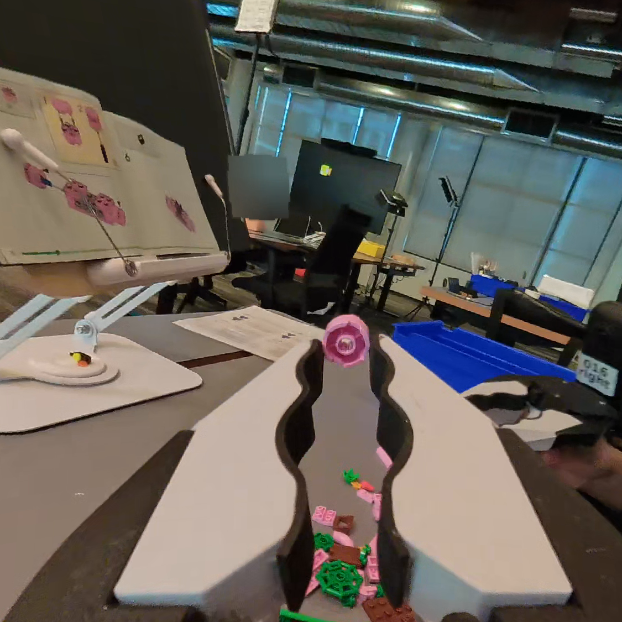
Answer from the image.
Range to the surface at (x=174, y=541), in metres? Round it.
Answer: Around 0.07 metres
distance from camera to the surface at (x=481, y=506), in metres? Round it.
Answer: Around 0.07 metres
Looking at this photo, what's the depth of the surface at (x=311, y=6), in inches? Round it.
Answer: Around 211 inches
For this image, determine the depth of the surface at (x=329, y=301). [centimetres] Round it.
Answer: Around 278 centimetres
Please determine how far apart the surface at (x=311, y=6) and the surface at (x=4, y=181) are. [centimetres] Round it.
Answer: Around 592 centimetres
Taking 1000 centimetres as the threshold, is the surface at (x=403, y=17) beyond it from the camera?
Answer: No
